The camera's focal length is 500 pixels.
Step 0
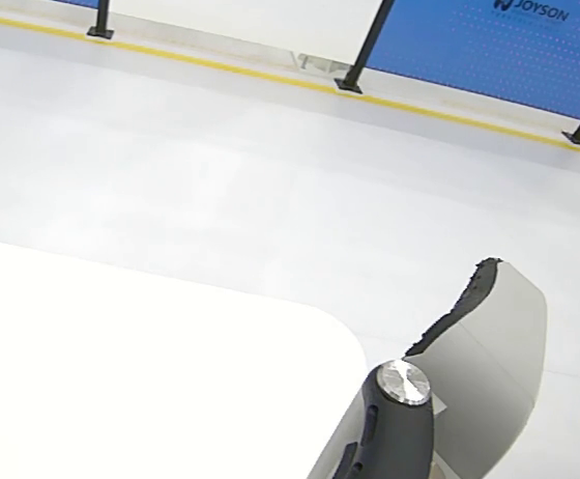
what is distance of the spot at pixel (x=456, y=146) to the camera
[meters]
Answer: 2.65 meters
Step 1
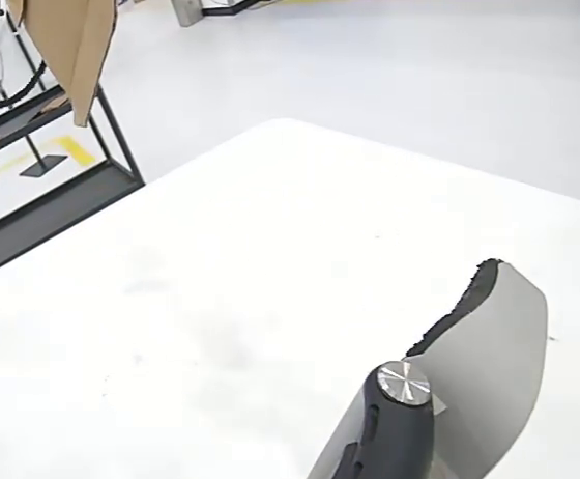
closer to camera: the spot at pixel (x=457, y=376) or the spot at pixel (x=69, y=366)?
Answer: the spot at pixel (x=457, y=376)
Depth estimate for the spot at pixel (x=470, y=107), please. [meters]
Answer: 2.12 meters
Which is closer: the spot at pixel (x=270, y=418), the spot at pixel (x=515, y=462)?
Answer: the spot at pixel (x=515, y=462)
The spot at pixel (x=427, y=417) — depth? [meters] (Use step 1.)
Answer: 0.08 meters
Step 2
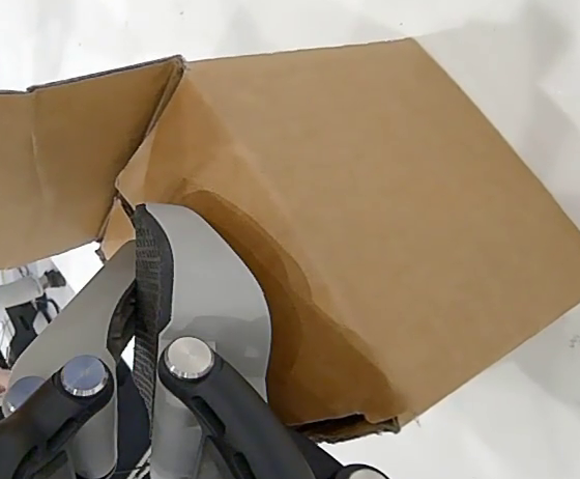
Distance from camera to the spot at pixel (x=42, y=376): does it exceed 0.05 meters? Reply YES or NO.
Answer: YES
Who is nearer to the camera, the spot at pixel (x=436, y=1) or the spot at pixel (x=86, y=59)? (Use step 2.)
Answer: the spot at pixel (x=436, y=1)
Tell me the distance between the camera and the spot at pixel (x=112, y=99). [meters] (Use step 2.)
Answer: 0.12 meters
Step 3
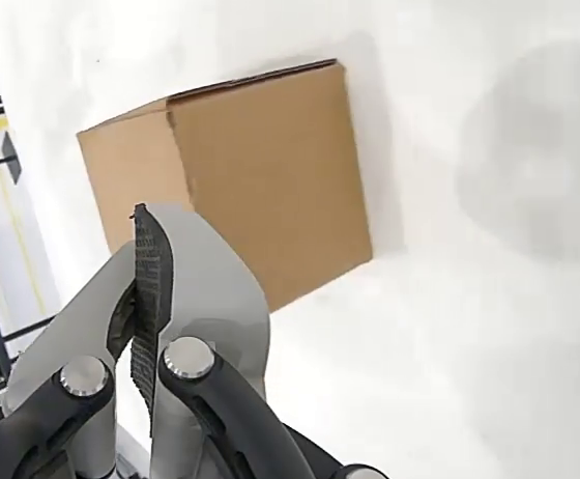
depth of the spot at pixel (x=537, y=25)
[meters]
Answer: 0.15 meters
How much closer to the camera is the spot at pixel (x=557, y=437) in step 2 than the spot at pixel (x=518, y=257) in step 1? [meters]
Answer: 0.31 meters
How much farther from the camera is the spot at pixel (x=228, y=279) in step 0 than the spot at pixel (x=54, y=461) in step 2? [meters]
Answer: 1.42 meters
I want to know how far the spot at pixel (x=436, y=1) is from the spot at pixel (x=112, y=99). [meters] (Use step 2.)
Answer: 0.09 meters
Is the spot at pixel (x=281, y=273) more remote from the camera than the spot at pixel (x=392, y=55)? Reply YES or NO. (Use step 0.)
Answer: NO
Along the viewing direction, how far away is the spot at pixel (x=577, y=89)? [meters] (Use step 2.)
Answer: 0.13 meters
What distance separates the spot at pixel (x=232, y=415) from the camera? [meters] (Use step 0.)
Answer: 0.38 meters
